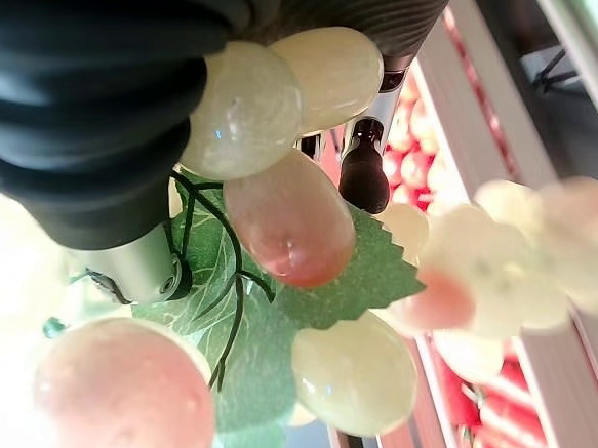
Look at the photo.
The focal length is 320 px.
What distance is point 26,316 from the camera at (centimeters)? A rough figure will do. about 8 cm
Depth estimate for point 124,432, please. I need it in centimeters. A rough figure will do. about 6 cm
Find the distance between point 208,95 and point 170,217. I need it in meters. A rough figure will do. about 0.03 m
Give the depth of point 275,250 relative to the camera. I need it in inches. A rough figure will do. about 3 in
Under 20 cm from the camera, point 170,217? yes
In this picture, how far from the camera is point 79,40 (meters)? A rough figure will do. about 0.04 m
